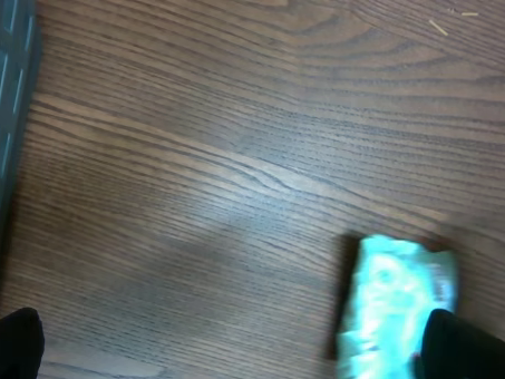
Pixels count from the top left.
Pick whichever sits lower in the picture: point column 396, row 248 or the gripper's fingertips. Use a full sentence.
In the picture, the gripper's fingertips appear lower than point column 396, row 248.

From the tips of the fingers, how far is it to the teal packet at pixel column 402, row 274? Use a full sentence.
The distance from the fingertips to the teal packet at pixel column 402, row 274 is 0.196 m.

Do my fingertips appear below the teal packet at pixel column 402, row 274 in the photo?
Yes.

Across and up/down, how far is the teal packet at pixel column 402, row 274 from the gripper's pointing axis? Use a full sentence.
To center the teal packet at pixel column 402, row 274 on the tool axis, the gripper moves 0.121 m right and 0.082 m down.

